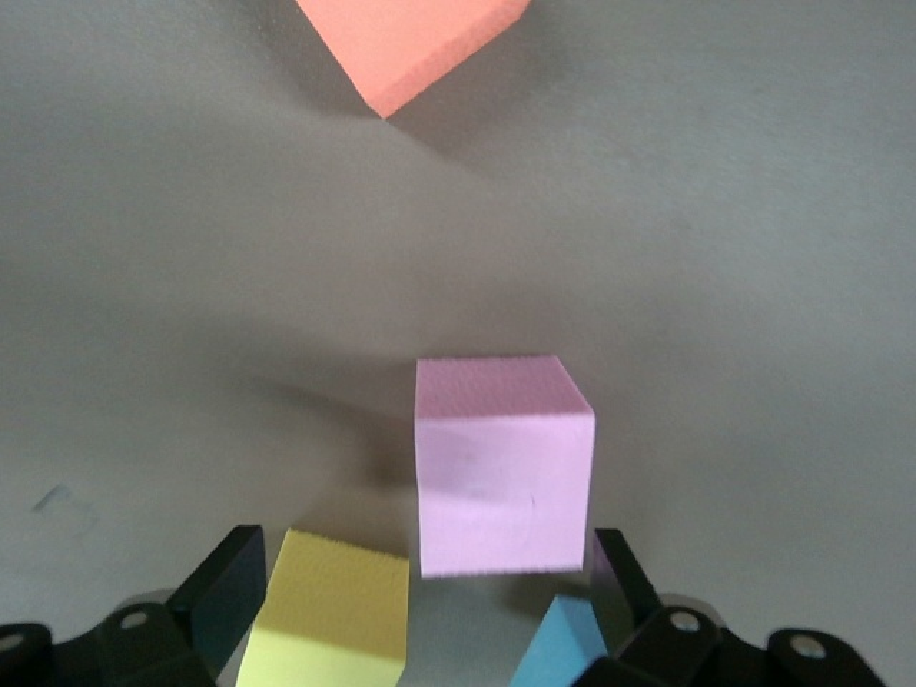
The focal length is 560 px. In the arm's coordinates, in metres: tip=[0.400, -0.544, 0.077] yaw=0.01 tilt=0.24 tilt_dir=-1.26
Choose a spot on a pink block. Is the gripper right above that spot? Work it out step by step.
Pink block: pixel (503, 465)
Going straight down, the gripper lands at: (426, 507)
Gap right in the image: about 0.026 m
Gap up in the image: about 0.015 m
Image right, in the arm's axes = (cos(yaw), sin(yaw)) = (cos(0.01), sin(0.01)) = (1.000, 0.010)
Image up, in the arm's axes = (-sin(yaw), cos(yaw)) = (-0.010, 1.000)
Move = gap right * image right + gap up * image up = 0.026 * (1.000, 0.010) + 0.015 * (-0.010, 1.000) = (0.026, 0.015) m
Goal = tip + move = (0.400, -0.544) + (0.026, 0.015) = (0.426, -0.529) m
Length of the move = sqrt(0.026^2 + 0.015^2) = 0.030 m
Lined up (within 0.02 m)? 0.030 >= 0.02, so no
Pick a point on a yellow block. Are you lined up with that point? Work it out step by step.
Yellow block: pixel (329, 617)
Going straight down, the gripper lands at: (426, 507)
Gap right in the image: about -0.042 m
Gap up in the image: about -0.063 m
Image right, in the arm's axes = (cos(yaw), sin(yaw)) = (cos(0.01), sin(0.01)) = (1.000, 0.010)
Image up, in the arm's axes = (-sin(yaw), cos(yaw)) = (-0.010, 1.000)
Move = gap right * image right + gap up * image up = -0.042 * (1.000, 0.010) + (-0.063) * (-0.010, 1.000) = (-0.041, -0.063) m
Goal = tip + move = (0.400, -0.544) + (-0.041, -0.063) = (0.359, -0.607) m
Length of the move = sqrt((-0.041)^2 + (-0.063)^2) = 0.075 m
Lined up (within 0.02 m)? 0.075 >= 0.02, so no
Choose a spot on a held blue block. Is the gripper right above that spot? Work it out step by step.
Held blue block: pixel (558, 653)
Going straight down, the gripper lands at: (426, 507)
Gap right in the image: about 0.058 m
Gap up in the image: about -0.107 m
Image right, in the arm's axes = (cos(yaw), sin(yaw)) = (cos(0.01), sin(0.01)) = (1.000, 0.010)
Image up, in the arm's axes = (-sin(yaw), cos(yaw)) = (-0.010, 1.000)
Move = gap right * image right + gap up * image up = 0.058 * (1.000, 0.010) + (-0.107) * (-0.010, 1.000) = (0.059, -0.106) m
Goal = tip + move = (0.400, -0.544) + (0.059, -0.106) = (0.459, -0.650) m
Length of the move = sqrt(0.059^2 + (-0.106)^2) = 0.121 m
Lined up (within 0.02 m)? 0.121 >= 0.02, so no
